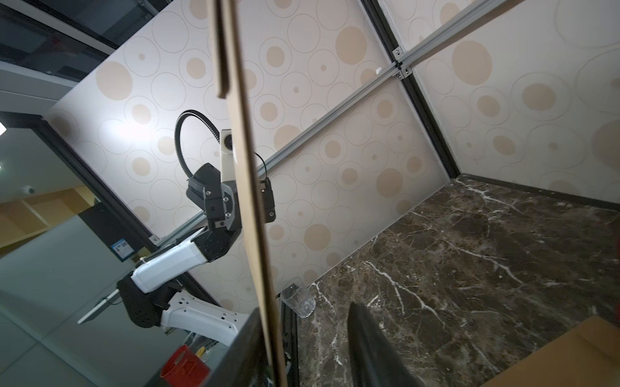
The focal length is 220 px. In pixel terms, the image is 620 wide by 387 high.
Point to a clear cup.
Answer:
[301, 300]

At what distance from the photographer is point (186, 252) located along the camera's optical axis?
0.419 m

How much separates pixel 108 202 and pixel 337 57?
87.5 cm

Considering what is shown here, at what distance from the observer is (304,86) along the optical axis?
722 millimetres

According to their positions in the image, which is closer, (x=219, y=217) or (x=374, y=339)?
(x=374, y=339)

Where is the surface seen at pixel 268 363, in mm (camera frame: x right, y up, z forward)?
(-14, -56, 76)

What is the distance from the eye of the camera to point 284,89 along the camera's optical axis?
71.8cm

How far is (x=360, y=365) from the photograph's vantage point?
0.077 metres

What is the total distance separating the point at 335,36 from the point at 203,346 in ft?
3.883

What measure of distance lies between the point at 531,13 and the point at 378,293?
60.8 centimetres

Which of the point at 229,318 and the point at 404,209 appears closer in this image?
the point at 229,318

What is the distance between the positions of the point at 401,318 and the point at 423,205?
397mm

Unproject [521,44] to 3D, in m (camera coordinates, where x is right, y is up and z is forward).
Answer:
(0.408, 0.264, 0.413)

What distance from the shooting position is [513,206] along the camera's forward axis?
529mm

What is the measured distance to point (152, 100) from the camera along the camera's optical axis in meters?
0.681

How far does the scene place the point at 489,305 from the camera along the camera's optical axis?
0.397 meters

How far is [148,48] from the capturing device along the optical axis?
649 millimetres

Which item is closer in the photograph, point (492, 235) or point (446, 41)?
point (492, 235)
